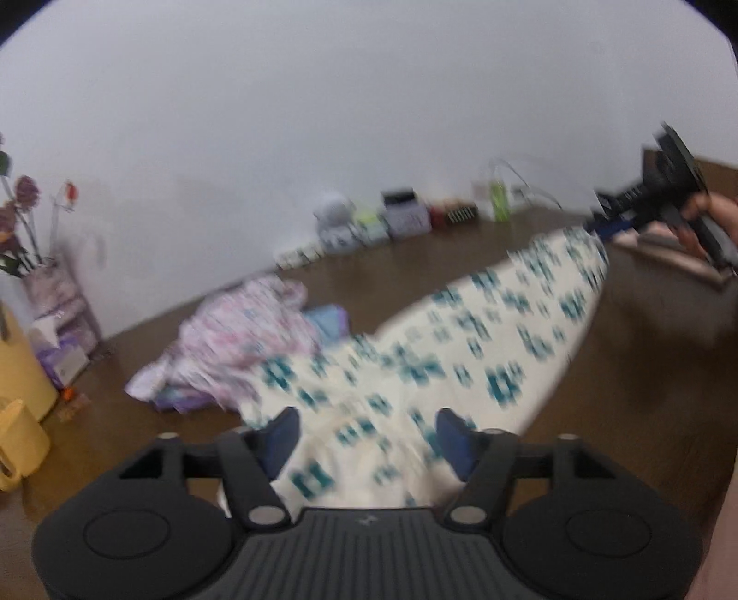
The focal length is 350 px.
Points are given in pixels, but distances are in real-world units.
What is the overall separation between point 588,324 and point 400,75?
27.25 inches

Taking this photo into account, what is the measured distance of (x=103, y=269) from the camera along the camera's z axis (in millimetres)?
585

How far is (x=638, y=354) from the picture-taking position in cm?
27.3

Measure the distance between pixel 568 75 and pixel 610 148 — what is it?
35.9 centimetres

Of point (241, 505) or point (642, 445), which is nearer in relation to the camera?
point (241, 505)

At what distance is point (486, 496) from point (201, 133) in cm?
76.2

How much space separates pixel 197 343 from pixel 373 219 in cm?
51.1

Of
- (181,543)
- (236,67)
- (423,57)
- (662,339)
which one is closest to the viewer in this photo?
(181,543)

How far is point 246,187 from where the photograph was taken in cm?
64.5

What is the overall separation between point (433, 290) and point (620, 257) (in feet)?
1.119

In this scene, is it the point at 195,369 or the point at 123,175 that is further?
the point at 123,175

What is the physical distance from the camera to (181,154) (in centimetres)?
55.9

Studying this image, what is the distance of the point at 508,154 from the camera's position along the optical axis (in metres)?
0.816

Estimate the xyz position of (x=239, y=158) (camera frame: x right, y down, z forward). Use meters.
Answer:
(-0.273, -0.366, 0.611)

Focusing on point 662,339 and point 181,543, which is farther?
point 662,339

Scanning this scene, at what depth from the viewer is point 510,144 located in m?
0.805

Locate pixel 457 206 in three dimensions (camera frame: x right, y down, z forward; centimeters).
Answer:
(20.6, -29.7, 74.4)

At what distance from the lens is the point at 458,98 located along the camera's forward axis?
0.702 m

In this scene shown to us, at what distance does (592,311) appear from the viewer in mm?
347

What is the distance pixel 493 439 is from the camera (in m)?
0.095

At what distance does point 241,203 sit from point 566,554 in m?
0.754

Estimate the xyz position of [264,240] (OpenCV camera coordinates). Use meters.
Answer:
(-0.231, -0.204, 0.709)

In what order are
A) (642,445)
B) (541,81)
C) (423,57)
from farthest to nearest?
1. (541,81)
2. (423,57)
3. (642,445)
